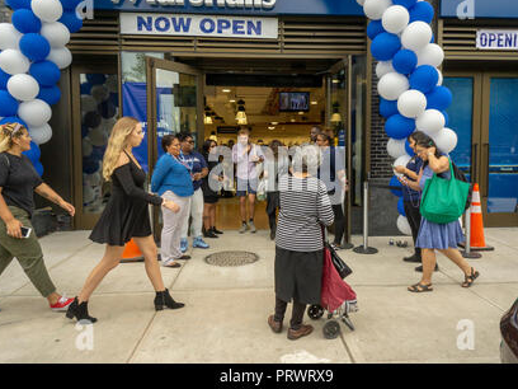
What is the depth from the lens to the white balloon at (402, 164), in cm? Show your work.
Edge pixels: (393, 170), (411, 157)
True size across the line of sight ≈ 32.5 cm
Apparent size = √((411 − 393)² + (170 − 157)²) = 22 px
Focal length ≈ 420 px
Depth = focal length × true size ÷ apparent size = 420 × 32.5 ÷ 22 = 620.5 cm
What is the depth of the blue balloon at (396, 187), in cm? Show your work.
Edge pixels: (393, 175), (400, 197)
True size across the line of sight ≈ 39.2 cm
Apparent size = √((400 − 393)² + (197 − 175)²) = 23 px
Depth = focal length × true size ÷ apparent size = 420 × 39.2 ÷ 23 = 715.8 cm
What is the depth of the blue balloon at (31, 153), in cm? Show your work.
Edge pixels: (38, 145), (29, 160)
True size across the line of sight ≈ 26.8 cm
Apparent size = √((38 − 29)² + (160 − 145)²) = 17 px
Depth = focal length × true size ÷ apparent size = 420 × 26.8 ÷ 17 = 662.1 cm
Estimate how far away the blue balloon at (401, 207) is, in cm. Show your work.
Edge pixels: (399, 197), (402, 215)
True size across the line of sight ≈ 27.8 cm
Apparent size = √((402 − 399)² + (215 − 197)²) = 18 px
Depth = focal length × true size ÷ apparent size = 420 × 27.8 ÷ 18 = 648.7 cm
